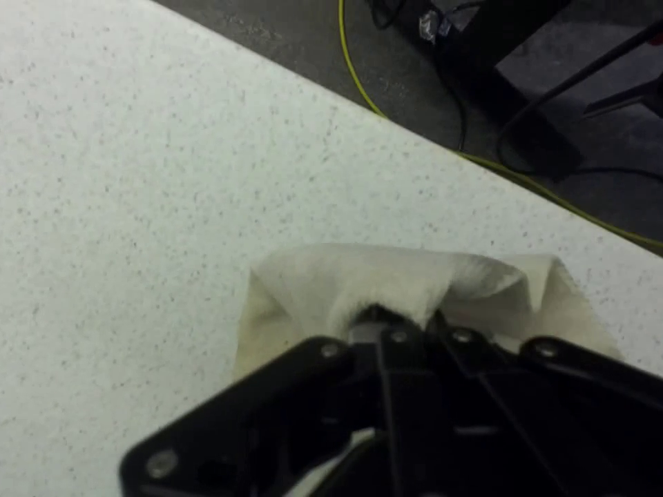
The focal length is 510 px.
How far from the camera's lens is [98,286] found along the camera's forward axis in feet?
0.91

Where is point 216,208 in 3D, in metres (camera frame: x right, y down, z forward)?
(-0.063, -0.022, 0.273)

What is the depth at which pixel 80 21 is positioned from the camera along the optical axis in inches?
10.41

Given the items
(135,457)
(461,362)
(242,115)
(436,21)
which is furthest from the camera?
(436,21)

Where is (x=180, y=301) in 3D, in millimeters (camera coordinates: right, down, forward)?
(-84, 29, 278)

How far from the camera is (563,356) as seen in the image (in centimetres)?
11.9

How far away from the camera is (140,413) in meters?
0.28

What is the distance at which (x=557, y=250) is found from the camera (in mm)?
271

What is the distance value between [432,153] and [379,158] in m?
0.03

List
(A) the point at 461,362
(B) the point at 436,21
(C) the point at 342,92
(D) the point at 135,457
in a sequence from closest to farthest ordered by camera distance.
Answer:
1. (D) the point at 135,457
2. (A) the point at 461,362
3. (B) the point at 436,21
4. (C) the point at 342,92

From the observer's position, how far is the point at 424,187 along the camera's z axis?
269 millimetres

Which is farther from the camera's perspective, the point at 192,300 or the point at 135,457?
the point at 192,300

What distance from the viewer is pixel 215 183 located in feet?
0.89

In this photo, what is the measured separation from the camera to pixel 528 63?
112.3 centimetres

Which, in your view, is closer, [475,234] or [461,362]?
[461,362]

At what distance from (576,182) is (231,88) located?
1.08m

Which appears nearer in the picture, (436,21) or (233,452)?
(233,452)

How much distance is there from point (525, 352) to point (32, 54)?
0.930 ft

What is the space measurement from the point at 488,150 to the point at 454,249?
0.95 m

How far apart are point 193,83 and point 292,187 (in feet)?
0.25

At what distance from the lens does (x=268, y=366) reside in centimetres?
11.4

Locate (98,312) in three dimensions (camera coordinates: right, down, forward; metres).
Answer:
(-0.131, 0.036, 0.279)

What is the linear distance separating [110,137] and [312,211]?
11.7cm
